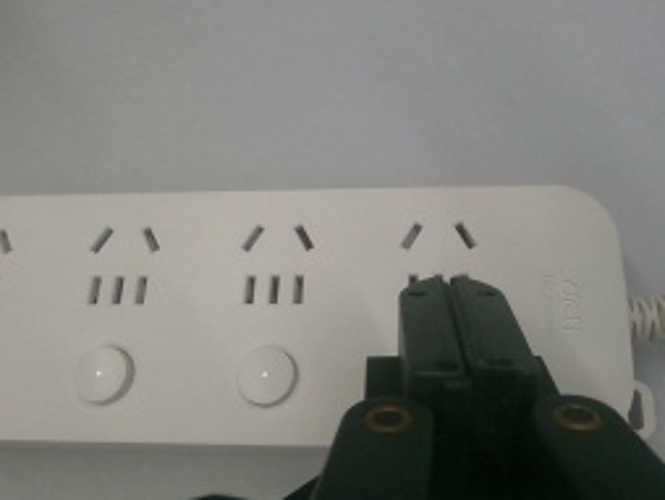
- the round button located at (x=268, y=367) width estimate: 0.6 inches
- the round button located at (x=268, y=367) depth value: 5.5 inches
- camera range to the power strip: 5.8 inches
